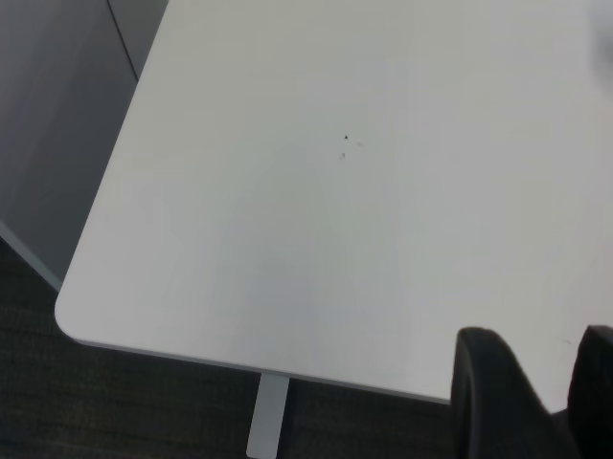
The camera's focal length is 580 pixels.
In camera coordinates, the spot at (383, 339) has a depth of 48.3 cm.
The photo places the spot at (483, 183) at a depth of 54.9 cm.
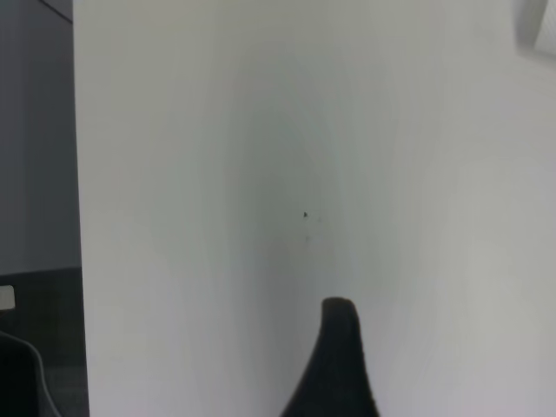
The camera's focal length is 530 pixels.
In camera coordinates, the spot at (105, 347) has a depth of 51.4 cm.
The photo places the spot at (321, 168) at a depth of 47.8 cm.
